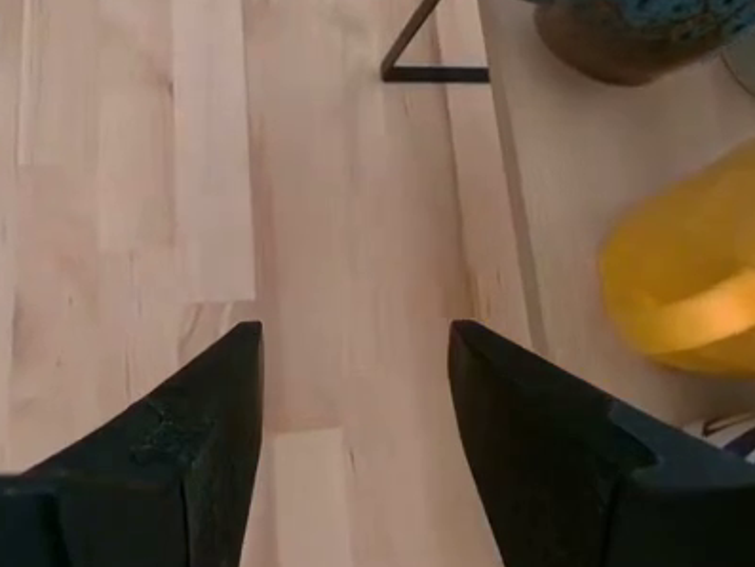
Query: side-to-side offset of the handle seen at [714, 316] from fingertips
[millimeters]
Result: right: 101
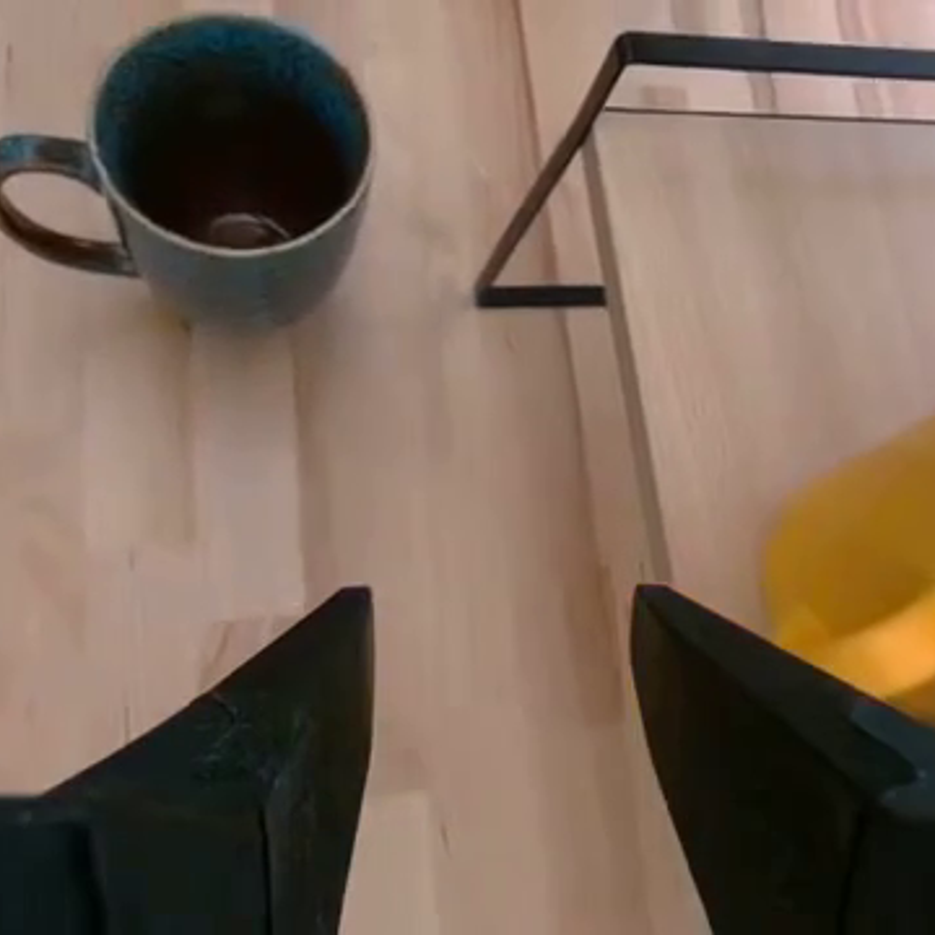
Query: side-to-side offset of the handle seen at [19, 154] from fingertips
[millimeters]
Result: left: 154
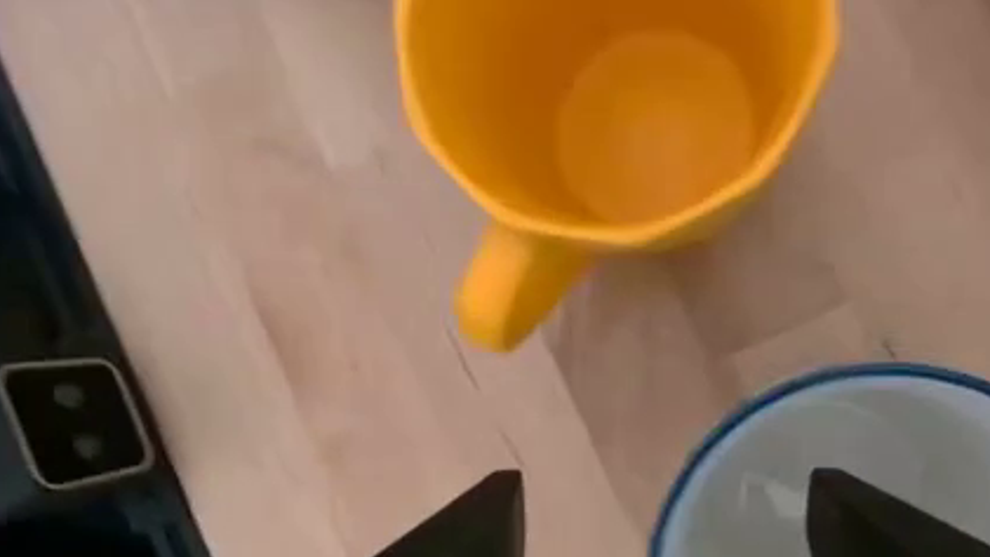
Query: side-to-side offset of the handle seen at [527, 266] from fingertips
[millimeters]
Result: left: 28
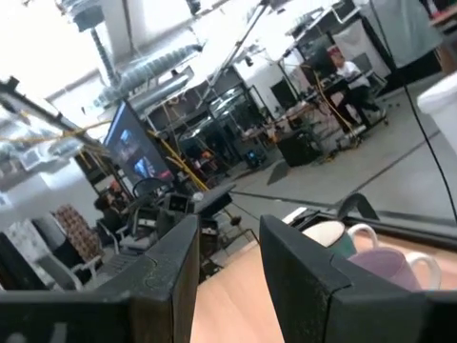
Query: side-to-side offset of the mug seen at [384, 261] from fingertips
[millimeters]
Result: right: 226
